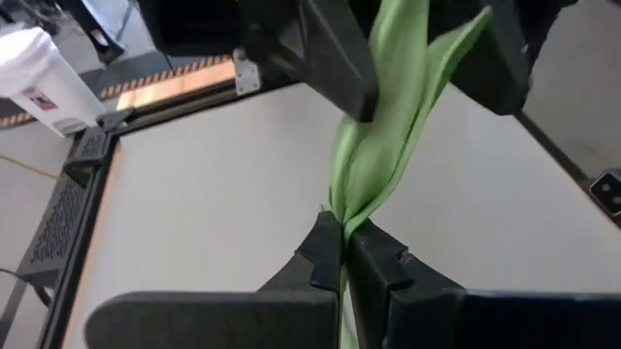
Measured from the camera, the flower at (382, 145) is 4 inches away.
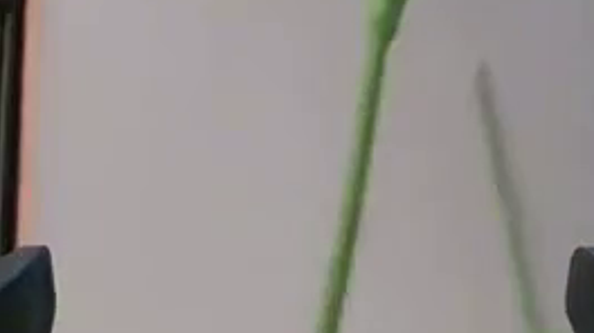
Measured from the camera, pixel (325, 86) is 21 inches away.
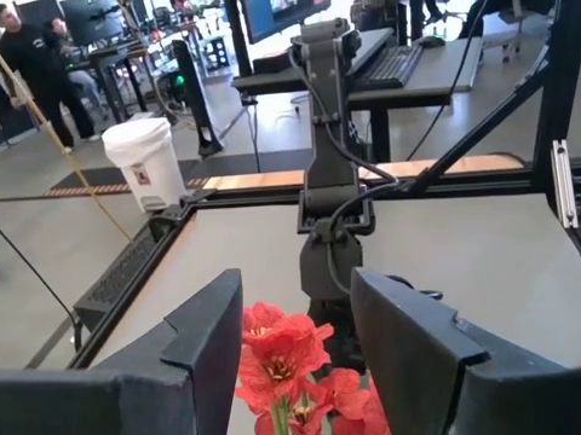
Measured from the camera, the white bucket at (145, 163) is 103 inches away.
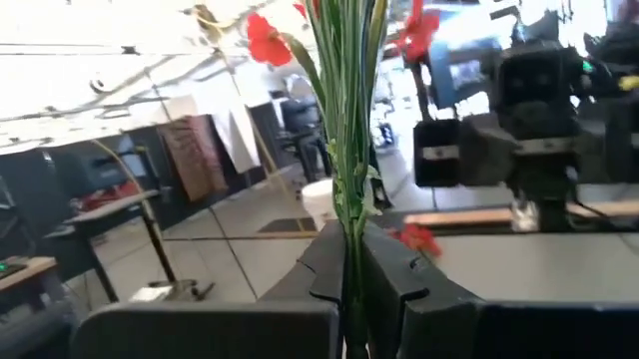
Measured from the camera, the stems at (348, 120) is 4 inches away.
